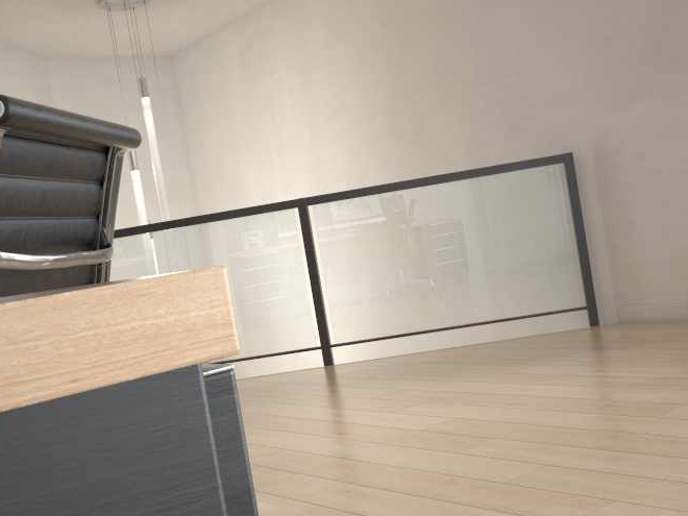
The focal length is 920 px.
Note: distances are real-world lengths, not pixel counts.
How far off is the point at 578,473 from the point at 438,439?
74 cm

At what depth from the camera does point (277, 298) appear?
18.1 ft

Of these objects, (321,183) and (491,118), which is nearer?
(491,118)

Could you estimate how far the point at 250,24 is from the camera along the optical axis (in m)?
7.75

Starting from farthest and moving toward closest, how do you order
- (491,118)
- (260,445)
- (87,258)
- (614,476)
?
(491,118)
(260,445)
(614,476)
(87,258)

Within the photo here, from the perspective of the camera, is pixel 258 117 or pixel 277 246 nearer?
pixel 277 246

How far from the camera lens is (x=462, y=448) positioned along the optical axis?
9.86 feet

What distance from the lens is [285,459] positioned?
3286 millimetres

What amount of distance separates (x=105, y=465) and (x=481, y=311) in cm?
505

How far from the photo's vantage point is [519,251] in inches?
209

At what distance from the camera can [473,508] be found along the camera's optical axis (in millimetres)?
2383

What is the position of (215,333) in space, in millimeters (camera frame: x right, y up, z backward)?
(-58, -34, -421)

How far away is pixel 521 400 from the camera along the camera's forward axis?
358 cm

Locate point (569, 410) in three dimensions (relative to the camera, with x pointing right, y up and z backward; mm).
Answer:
(809, -545, -3291)

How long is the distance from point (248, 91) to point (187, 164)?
132cm

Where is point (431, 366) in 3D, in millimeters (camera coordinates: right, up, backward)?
(453, -564, -4801)

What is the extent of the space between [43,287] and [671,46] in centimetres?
411

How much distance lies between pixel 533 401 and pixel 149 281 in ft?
10.7

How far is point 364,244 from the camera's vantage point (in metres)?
5.42

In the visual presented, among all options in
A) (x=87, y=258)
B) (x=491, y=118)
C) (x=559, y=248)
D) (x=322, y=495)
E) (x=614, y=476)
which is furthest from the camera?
(x=491, y=118)

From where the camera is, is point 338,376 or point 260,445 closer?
point 260,445

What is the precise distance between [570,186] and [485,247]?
0.60 m

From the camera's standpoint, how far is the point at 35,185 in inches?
52.3
